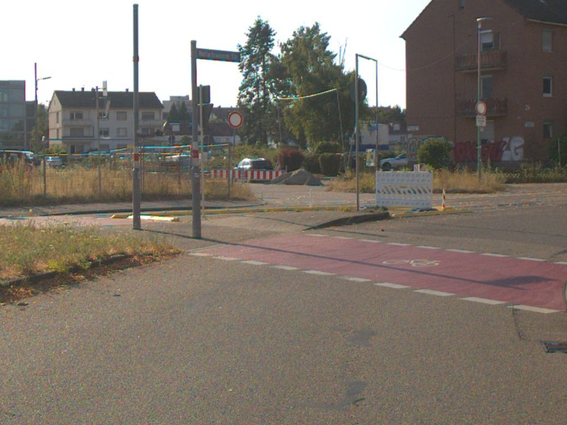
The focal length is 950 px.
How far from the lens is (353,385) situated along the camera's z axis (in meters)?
6.59

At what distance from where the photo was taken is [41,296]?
33.6 ft

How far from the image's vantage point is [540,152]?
6127 cm

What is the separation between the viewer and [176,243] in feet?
50.8

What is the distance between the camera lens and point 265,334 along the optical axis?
8190 mm

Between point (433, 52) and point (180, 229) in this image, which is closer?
point (180, 229)

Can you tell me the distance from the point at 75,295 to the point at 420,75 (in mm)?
57943

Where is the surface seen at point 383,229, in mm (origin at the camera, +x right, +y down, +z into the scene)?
(1924, 321, 18799)

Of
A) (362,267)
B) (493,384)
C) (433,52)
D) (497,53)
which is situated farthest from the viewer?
(433,52)

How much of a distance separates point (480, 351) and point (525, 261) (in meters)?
6.54

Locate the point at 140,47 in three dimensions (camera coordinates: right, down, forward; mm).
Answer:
(-3066, -3369, 20132)

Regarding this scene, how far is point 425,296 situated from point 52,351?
4.57m

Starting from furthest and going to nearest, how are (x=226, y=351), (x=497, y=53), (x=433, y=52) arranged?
(x=433, y=52), (x=497, y=53), (x=226, y=351)

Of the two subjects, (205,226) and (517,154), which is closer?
(205,226)

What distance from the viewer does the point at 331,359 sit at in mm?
7325

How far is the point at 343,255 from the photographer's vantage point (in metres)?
14.6

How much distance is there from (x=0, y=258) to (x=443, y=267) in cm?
591

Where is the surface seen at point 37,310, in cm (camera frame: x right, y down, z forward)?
(-241, 92, 925)

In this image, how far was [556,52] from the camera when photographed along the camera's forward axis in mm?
62608

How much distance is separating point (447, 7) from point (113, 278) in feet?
183

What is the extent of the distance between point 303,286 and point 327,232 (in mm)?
7111

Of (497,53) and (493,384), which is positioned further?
(497,53)

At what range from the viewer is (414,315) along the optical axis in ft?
30.4
